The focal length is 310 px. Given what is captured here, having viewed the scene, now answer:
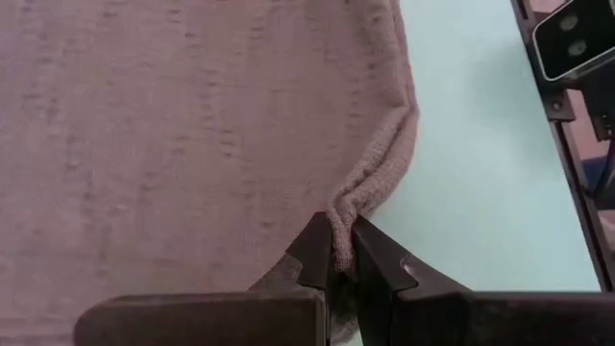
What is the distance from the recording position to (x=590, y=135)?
0.632 ft

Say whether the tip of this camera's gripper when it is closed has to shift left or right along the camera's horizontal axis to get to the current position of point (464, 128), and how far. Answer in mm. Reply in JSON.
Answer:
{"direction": "right", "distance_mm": 85}

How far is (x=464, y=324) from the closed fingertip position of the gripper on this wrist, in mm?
74

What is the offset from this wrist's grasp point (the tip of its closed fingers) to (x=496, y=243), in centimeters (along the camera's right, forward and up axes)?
(9.3, 6.1, -1.9)

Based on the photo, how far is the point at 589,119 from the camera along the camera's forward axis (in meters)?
0.194

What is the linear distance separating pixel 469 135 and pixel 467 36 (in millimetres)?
75

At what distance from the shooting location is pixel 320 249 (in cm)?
7.7

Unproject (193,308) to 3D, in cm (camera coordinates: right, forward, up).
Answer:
(-1.3, 3.5, -1.5)

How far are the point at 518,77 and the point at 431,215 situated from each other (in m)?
0.119

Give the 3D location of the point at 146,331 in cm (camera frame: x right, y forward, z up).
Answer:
(-1.9, 3.6, -1.8)

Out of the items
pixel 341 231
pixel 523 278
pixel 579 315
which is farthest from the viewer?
pixel 523 278

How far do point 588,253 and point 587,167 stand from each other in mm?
52

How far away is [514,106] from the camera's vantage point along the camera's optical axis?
7.84 inches

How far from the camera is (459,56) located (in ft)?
0.669

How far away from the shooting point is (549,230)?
17.8cm

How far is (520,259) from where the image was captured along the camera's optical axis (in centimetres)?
16.9

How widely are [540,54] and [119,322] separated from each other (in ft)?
0.846

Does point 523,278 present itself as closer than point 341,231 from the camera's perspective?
No

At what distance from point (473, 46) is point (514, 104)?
0.155 feet

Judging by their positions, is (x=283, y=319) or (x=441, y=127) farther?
(x=441, y=127)

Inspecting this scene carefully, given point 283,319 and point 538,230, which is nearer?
point 283,319

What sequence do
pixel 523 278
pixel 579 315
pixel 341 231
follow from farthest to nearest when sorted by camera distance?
pixel 523 278, pixel 341 231, pixel 579 315

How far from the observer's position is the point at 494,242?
171mm

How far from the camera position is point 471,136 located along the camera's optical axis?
0.619ft

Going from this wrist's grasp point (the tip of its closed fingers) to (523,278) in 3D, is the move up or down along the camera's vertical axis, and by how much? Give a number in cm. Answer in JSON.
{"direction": "down", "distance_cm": 3.6}

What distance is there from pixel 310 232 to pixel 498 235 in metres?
0.135

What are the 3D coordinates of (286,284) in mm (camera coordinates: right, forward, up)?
(-5, 61, -21)
